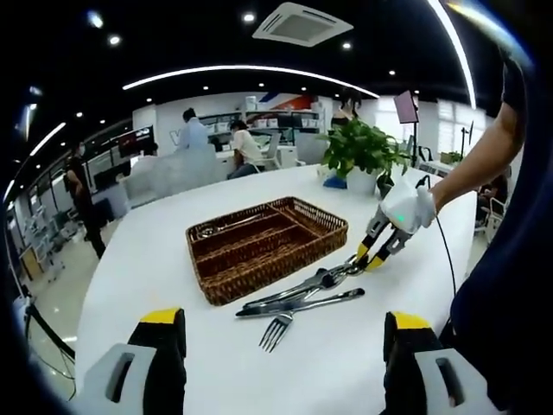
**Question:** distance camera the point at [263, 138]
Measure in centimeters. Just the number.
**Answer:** 385.9

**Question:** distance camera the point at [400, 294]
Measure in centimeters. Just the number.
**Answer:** 27.7

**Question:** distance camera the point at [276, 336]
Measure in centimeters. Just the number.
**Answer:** 23.5

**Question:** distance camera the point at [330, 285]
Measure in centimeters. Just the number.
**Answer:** 31.7

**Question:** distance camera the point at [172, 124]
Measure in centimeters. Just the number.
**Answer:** 333.5

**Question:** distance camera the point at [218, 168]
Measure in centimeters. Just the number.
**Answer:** 108.2

